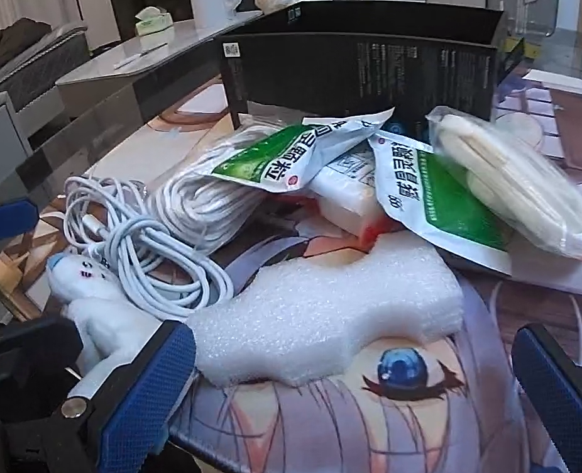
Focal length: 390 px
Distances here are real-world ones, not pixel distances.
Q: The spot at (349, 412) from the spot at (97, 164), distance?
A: 277 millimetres
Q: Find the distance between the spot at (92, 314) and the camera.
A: 124 millimetres
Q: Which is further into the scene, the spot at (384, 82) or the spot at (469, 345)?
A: The spot at (384, 82)
